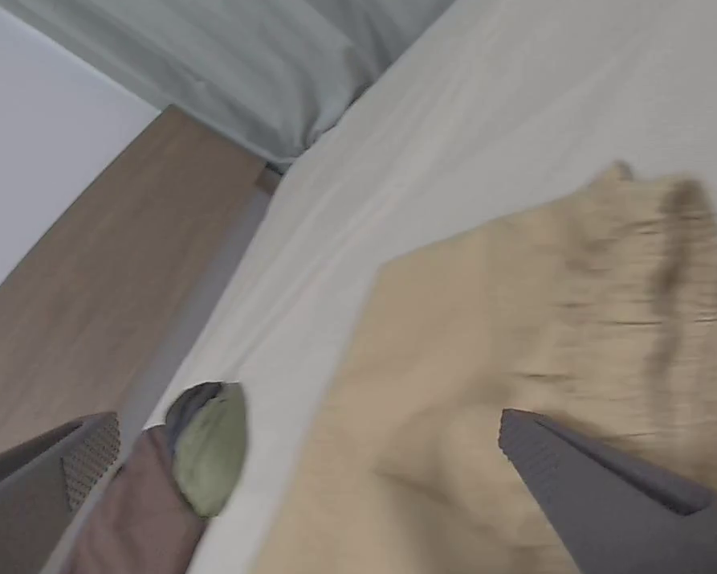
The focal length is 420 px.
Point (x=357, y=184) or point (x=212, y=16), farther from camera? point (x=212, y=16)
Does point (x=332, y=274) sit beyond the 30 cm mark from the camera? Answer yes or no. yes
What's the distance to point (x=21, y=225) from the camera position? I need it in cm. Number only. 89.2
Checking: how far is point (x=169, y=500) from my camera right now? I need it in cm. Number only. 41.6
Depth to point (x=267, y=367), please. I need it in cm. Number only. 49.0
